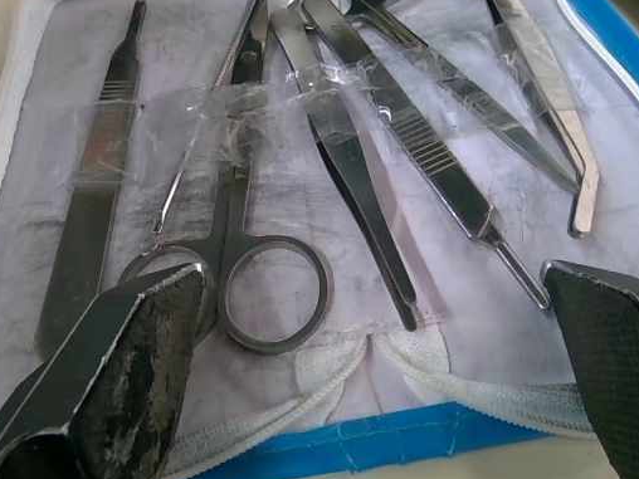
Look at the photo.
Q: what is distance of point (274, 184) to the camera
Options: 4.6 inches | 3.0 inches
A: 4.6 inches
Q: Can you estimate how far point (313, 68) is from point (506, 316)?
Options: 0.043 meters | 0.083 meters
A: 0.083 meters
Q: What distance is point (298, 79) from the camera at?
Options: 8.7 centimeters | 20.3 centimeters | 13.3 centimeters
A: 13.3 centimeters
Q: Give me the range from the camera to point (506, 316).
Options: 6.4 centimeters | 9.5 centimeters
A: 9.5 centimeters
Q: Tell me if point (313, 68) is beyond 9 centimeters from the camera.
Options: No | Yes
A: Yes
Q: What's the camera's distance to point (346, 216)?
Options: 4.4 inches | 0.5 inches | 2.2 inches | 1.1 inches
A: 4.4 inches
